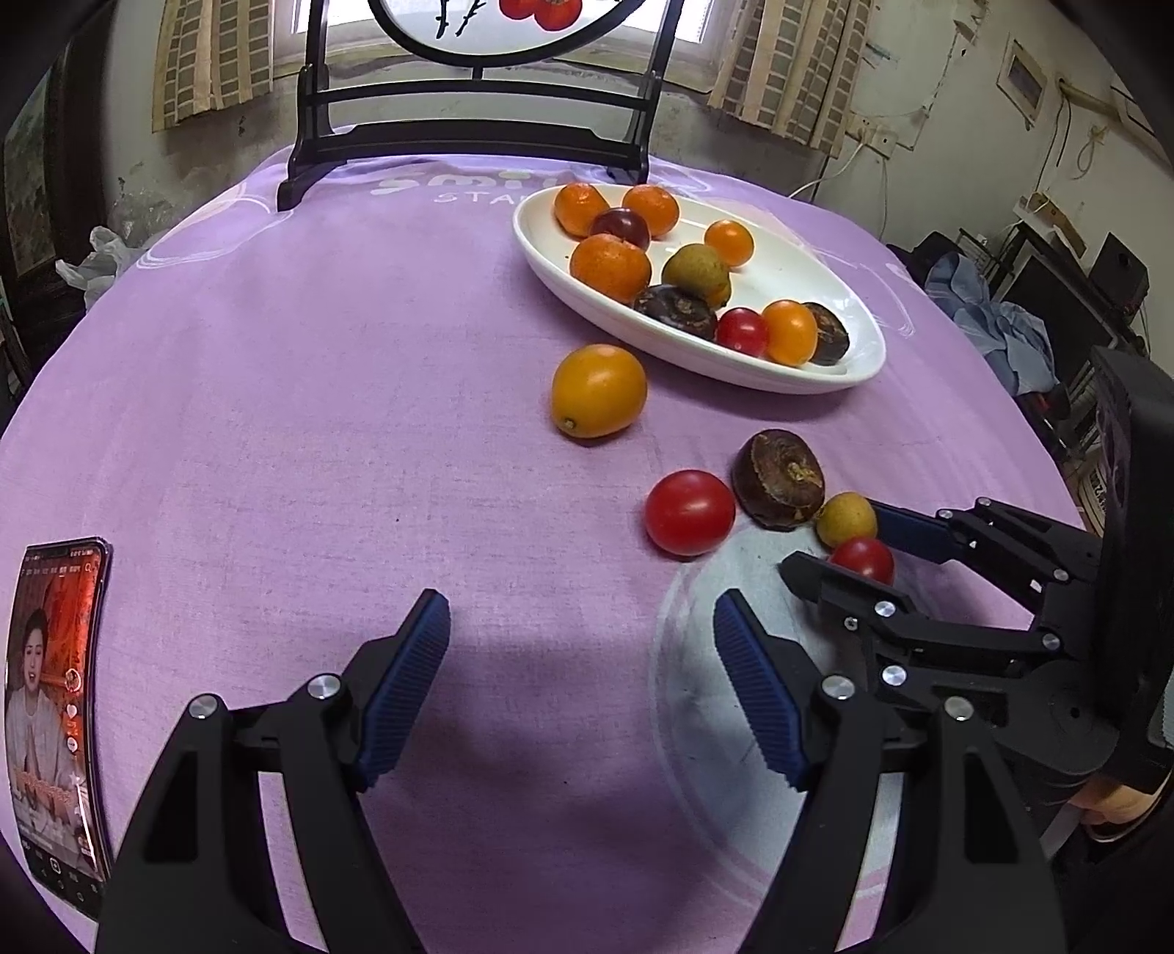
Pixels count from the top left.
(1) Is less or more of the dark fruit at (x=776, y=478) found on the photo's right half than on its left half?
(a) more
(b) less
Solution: a
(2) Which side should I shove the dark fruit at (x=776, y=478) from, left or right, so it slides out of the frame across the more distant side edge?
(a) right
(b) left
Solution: a
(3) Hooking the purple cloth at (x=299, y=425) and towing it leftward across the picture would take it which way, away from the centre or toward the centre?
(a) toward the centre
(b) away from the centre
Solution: b
